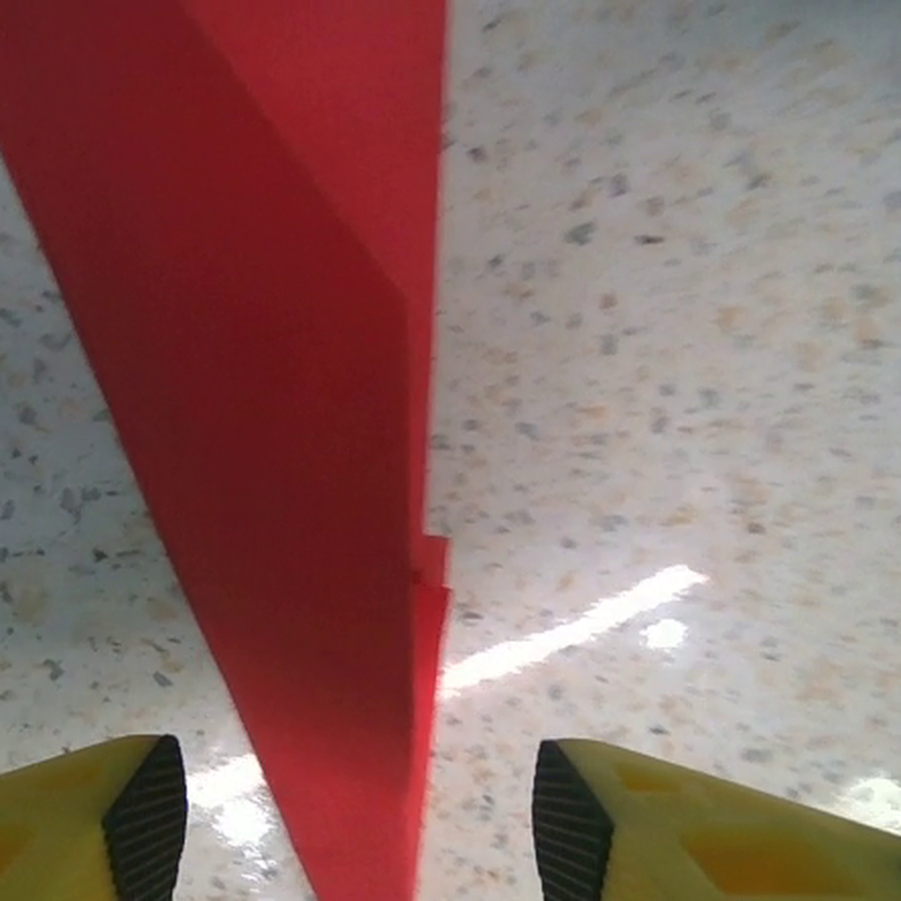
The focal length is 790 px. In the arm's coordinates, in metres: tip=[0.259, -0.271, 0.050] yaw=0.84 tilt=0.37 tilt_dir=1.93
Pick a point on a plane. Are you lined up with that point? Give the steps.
Plane: pixel (287, 406)
Going straight down, the gripper lands at: (318, 660)
Error right in the image ~ -0.005 m
Error up in the image ~ 0.042 m
Image right, in the arm's axes = (cos(yaw), sin(yaw)) = (cos(0.84), sin(0.84)) = (0.667, 0.745)
Image up, in the arm's axes = (-sin(yaw), cos(yaw)) = (-0.745, 0.667)
Move = error right * image right + error up * image up = -0.005 * (0.667, 0.745) + 0.042 * (-0.745, 0.667) = (-0.035, 0.024) m
New position = tip + move = (0.259, -0.271) + (-0.035, 0.024) = (0.224, -0.247) m
Length of the move = sqrt((-0.035)**2 + 0.024**2) = 0.042 m
Lined up (within 0.02 m)? 0.042 >= 0.02, so no
